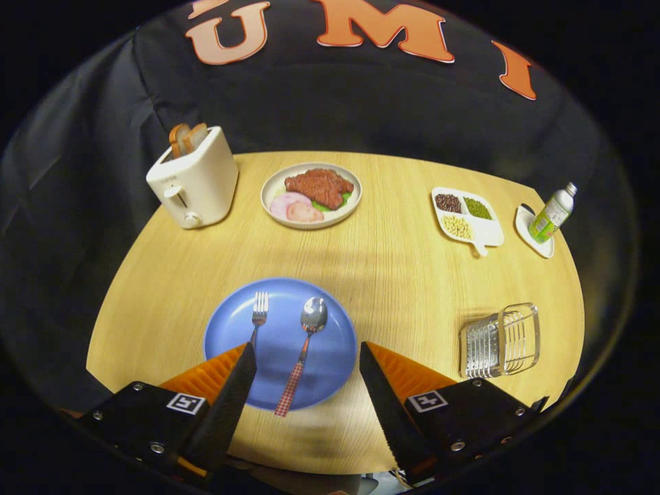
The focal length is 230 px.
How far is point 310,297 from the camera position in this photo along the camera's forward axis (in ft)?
0.977

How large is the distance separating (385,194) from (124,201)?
835 millimetres

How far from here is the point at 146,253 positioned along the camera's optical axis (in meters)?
0.367

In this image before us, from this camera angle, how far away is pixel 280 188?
1.509ft

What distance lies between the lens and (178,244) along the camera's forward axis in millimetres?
379

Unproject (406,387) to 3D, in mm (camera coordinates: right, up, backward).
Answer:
(38, -75, -82)

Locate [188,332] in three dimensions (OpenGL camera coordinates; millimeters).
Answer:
(-210, -147, -268)

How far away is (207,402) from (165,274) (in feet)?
1.229

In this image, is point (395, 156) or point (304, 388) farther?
point (395, 156)

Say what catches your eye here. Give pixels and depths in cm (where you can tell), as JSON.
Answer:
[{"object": "wire cutlery holder", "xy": [501, 341]}, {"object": "spoon", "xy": [303, 354], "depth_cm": 24.9}, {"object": "bottle", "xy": [552, 213]}, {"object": "table", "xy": [398, 275], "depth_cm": 33.0}, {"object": "fork", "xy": [258, 318], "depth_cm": 28.1}, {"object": "toaster", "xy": [194, 179], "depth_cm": 30.7}]

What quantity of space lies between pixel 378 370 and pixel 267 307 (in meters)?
0.219

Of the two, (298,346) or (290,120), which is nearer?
(298,346)

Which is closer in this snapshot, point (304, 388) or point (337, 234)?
point (304, 388)

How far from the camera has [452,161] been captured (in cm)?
60.4

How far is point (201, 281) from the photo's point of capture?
0.328m

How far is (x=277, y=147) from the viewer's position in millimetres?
698

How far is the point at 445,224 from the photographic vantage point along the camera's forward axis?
37.7 centimetres

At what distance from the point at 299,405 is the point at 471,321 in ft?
0.880
